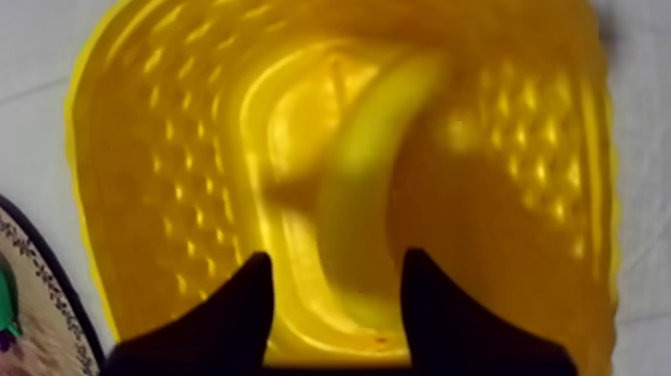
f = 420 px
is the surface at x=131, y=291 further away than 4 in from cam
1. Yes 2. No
1.

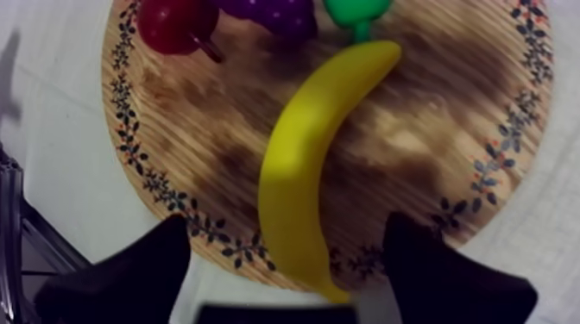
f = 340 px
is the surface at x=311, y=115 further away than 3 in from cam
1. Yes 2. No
1.

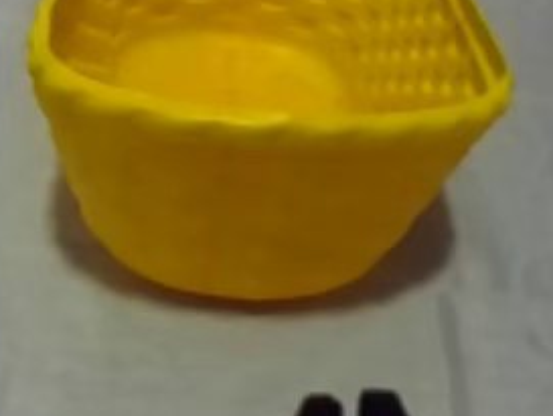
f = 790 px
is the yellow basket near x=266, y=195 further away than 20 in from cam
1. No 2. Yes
1.

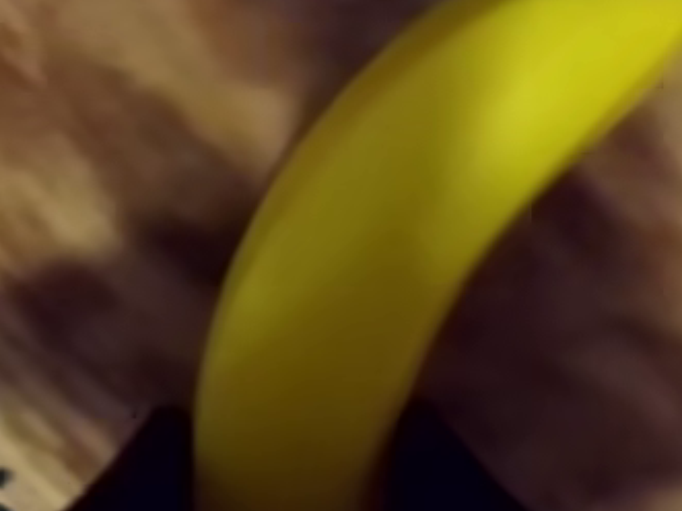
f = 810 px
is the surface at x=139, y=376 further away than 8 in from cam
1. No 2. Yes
1.

